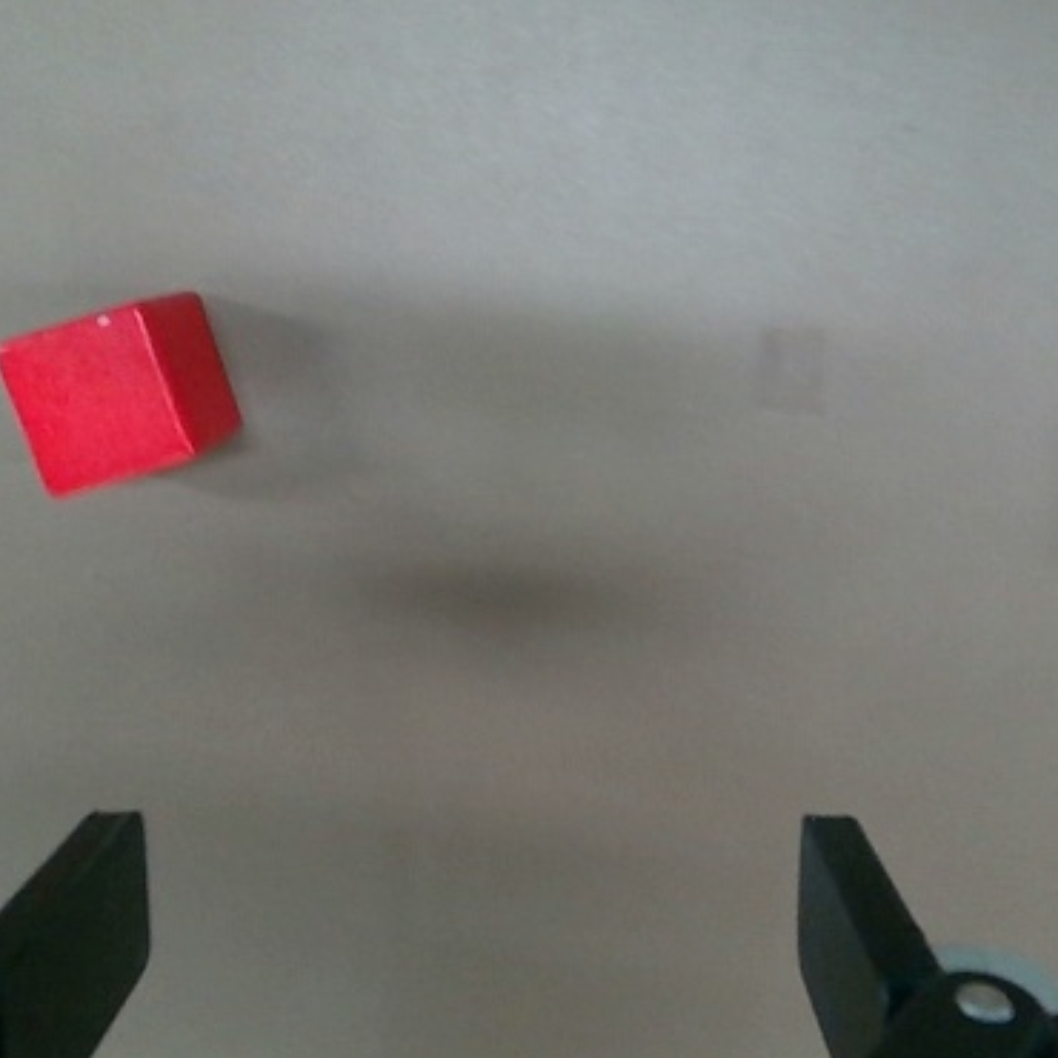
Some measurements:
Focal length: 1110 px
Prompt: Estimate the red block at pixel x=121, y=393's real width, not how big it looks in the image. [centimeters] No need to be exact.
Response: That'd be about 6 cm.

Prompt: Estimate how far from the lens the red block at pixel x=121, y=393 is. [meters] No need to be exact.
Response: I'd say 0.33 m.

